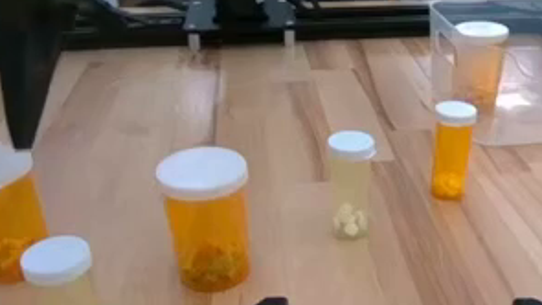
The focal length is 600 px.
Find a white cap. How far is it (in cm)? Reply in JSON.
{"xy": [201, 171], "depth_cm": 30.1}
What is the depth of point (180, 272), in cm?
33.0
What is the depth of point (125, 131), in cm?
49.7
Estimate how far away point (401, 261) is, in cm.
35.3
